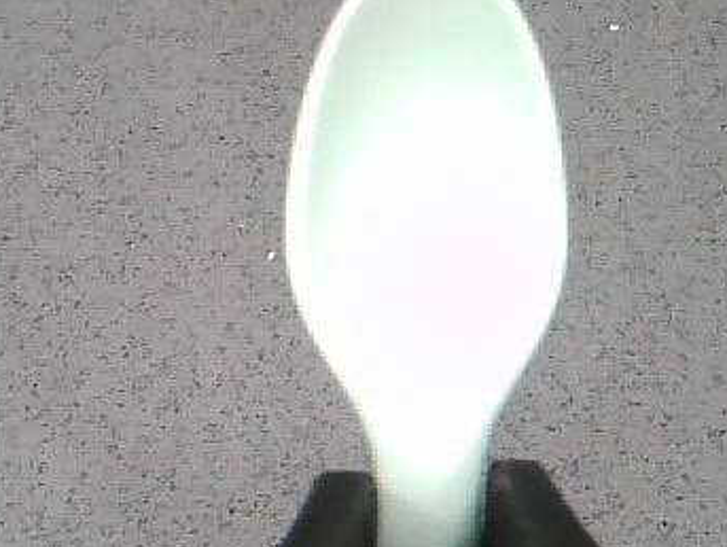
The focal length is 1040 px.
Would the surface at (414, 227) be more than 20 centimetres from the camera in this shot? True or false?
false

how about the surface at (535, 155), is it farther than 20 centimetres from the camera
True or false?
false

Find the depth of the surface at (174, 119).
47.5 centimetres

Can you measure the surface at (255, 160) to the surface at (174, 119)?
4.3 centimetres

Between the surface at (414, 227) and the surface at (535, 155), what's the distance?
1.7 centimetres

